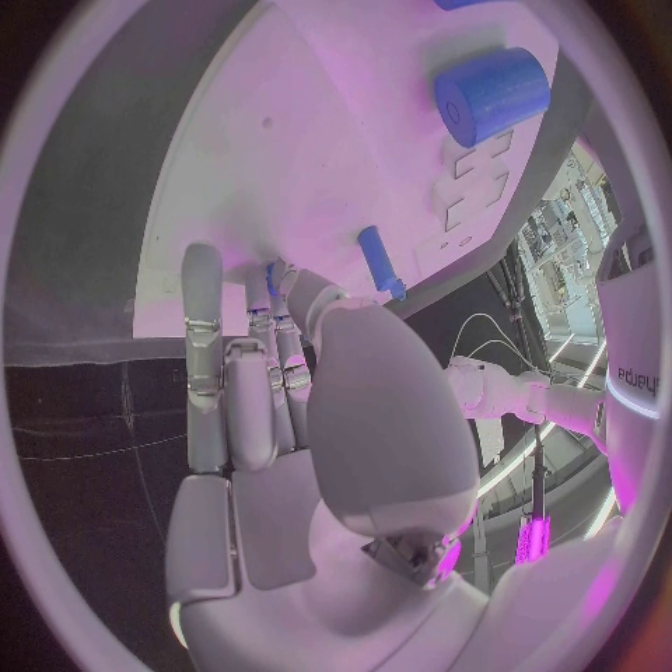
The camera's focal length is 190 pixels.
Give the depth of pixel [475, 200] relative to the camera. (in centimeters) ~12.0 centimeters
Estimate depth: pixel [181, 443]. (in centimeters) ~53.1 centimeters
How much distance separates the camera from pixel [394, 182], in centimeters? ~11.2 centimeters
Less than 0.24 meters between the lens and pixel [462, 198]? Yes
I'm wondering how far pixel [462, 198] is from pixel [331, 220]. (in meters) ~0.109 meters
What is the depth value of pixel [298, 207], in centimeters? ~10.8 centimeters
